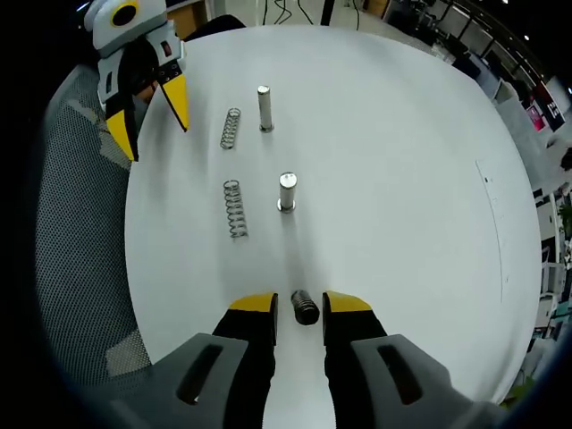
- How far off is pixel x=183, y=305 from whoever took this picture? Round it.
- 14 cm
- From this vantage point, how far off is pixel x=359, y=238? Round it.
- 17 cm
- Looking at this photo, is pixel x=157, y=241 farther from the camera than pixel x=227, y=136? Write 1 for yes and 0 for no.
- 0
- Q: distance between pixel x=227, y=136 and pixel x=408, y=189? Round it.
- 22 cm
